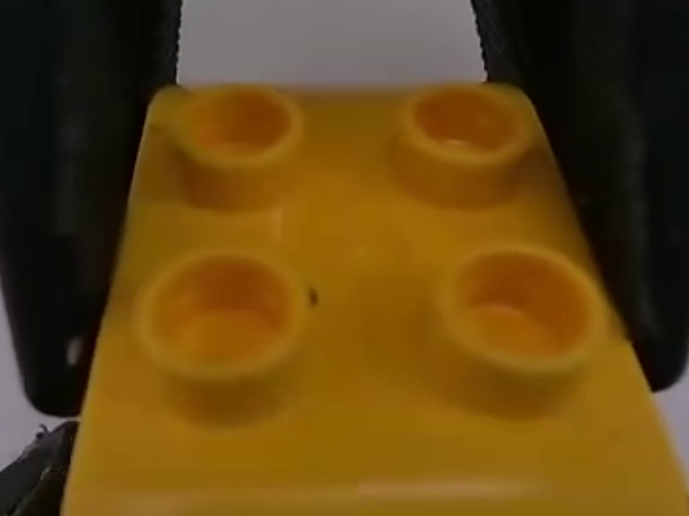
Checking: how far is the yellow four-studded building block located at 374,439 from my camera right now? (Unit: cm) Number only. -> 5
Checking: how far is pixel 2,492 from my camera right now? (Unit: cm) Number only. -> 7
Checking: how far is pixel 2,505 from my camera right now? (Unit: cm) Number only. -> 7
Checking: how far is pixel 167,219 from my camera right now? (Unit: cm) Number only. -> 6
Checking: how far is pixel 348,69 from my camera right now? (Unit: cm) Number only. -> 15
Checking: how far is pixel 336,279 from my camera right now? (Unit: cm) Number only. -> 5
